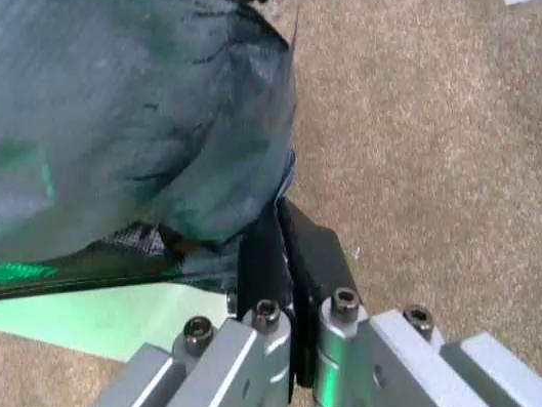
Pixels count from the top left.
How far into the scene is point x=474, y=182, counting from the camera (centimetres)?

about 34.8 centimeters

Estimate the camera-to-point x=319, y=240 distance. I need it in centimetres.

about 11.4 centimeters

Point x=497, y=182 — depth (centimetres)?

about 34.4 centimeters

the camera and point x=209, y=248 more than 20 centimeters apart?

no

